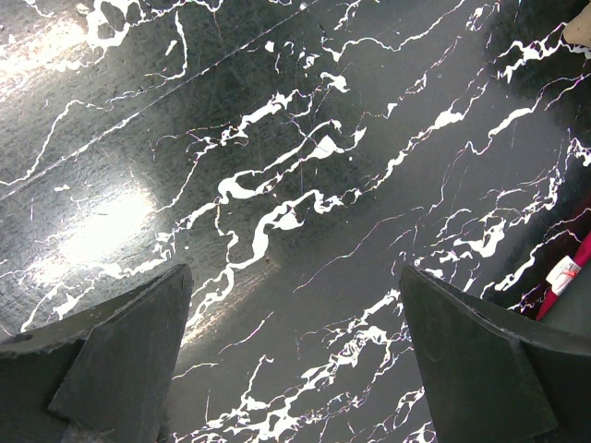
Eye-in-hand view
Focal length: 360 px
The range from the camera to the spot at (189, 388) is 0.288 m.
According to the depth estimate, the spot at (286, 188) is 0.273 m from the camera.
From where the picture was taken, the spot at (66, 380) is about 0.069 m away.
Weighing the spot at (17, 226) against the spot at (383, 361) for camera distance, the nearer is the spot at (17, 226).
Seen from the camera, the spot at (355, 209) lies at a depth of 0.293 m.
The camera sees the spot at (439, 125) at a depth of 0.297 m.
